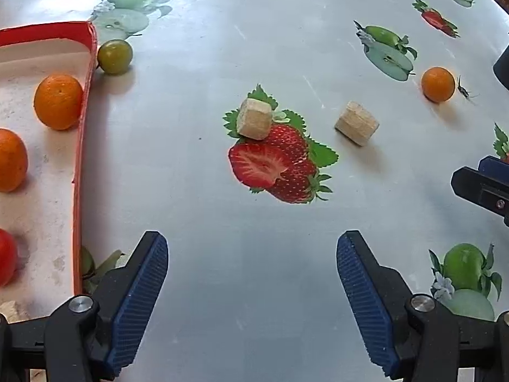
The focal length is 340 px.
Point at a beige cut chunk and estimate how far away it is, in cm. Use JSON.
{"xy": [357, 123], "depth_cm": 22.4}
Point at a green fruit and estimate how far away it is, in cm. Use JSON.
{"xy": [115, 54], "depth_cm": 22.3}
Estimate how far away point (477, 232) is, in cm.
21.4
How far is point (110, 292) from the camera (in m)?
0.080
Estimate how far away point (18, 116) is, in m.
0.195
